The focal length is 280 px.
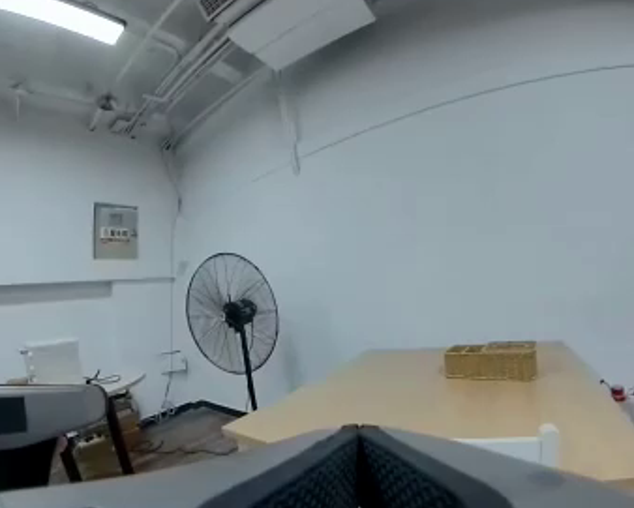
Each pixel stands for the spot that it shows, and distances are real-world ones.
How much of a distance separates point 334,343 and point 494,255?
1227mm

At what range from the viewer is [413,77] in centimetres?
175.3

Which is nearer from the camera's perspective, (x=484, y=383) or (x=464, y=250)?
(x=484, y=383)

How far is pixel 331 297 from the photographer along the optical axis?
6.633 feet

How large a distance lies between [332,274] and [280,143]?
1274 mm

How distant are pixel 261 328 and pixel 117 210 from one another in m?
2.365

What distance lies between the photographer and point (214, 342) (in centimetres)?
186.0

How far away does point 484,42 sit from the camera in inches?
57.42

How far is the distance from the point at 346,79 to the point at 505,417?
2.388m

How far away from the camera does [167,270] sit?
10.767 feet

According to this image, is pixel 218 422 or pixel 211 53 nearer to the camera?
pixel 211 53

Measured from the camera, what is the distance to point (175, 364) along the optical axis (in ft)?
10.051

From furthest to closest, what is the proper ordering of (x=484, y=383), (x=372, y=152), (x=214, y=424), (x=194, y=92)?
(x=194, y=92) → (x=214, y=424) → (x=372, y=152) → (x=484, y=383)

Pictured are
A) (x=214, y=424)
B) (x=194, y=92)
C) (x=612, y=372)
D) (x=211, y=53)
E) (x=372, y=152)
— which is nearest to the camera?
(x=612, y=372)

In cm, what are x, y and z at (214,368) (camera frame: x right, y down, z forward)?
(-113.4, 120.6, 287.4)

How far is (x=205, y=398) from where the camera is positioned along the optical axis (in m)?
2.991

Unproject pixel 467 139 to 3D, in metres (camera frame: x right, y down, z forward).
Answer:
(0.871, -0.706, 1.508)

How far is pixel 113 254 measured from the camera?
2.860 meters

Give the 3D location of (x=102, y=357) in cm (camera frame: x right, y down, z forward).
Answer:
(-231.1, 100.8, 257.3)

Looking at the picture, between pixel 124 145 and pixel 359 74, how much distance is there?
110.46 inches

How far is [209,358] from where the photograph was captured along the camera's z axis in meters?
1.831

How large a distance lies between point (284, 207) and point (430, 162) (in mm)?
1214

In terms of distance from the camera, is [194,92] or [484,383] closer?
[484,383]
